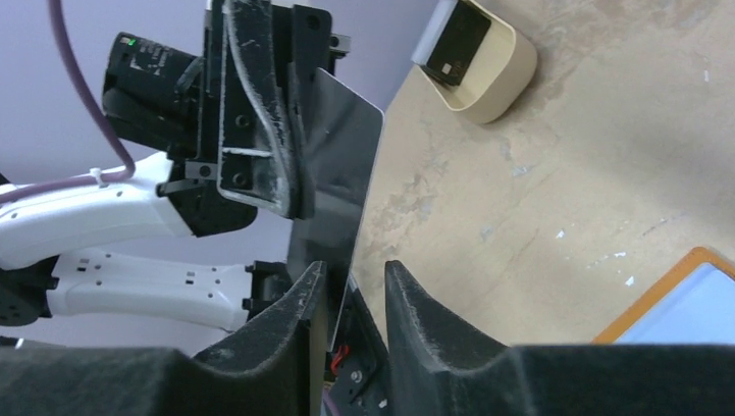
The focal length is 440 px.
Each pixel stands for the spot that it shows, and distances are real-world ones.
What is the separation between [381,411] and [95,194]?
1.137 feet

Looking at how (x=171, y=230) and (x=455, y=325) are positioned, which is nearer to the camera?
(x=455, y=325)

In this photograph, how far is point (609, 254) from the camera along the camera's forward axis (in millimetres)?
331

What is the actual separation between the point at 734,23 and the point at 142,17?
25.21 inches

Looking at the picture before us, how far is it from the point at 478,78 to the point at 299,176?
0.41m

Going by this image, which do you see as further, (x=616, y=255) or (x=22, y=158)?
(x=22, y=158)

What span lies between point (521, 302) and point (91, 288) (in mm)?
409

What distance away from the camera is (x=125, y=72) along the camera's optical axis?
27.7 centimetres

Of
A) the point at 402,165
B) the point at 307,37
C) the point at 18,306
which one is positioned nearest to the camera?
the point at 307,37

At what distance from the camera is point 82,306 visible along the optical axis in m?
0.43

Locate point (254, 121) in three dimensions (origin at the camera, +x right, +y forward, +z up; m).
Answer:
(-0.059, 0.231, 0.045)

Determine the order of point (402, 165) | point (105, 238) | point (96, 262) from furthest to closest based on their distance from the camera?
point (402, 165) > point (96, 262) > point (105, 238)

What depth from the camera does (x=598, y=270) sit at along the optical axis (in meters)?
0.33

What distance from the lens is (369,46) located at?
710mm

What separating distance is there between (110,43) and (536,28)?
0.55 meters

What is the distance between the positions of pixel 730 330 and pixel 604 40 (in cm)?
26.7

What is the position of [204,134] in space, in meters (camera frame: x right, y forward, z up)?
(-0.090, 0.244, 0.041)

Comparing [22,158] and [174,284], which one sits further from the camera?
[22,158]

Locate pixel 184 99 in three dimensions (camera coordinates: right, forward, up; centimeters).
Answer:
(-12.0, 29.0, 7.1)

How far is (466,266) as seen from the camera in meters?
0.45

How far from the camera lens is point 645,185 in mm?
326

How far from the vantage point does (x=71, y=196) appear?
1.183ft

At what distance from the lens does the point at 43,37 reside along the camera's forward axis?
57.8 centimetres
